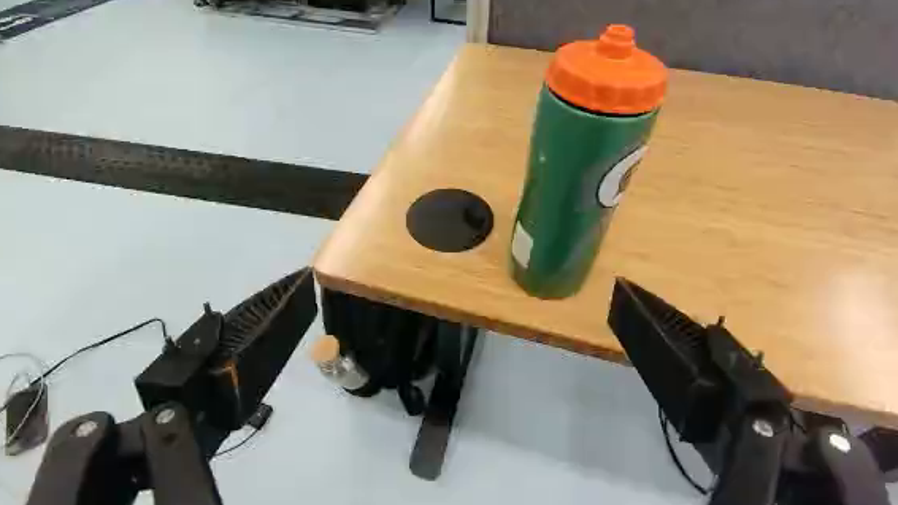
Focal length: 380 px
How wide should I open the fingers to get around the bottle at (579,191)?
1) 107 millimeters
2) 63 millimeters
2
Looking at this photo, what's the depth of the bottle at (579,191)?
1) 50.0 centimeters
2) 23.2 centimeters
2
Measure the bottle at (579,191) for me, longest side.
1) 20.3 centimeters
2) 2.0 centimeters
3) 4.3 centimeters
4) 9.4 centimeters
1
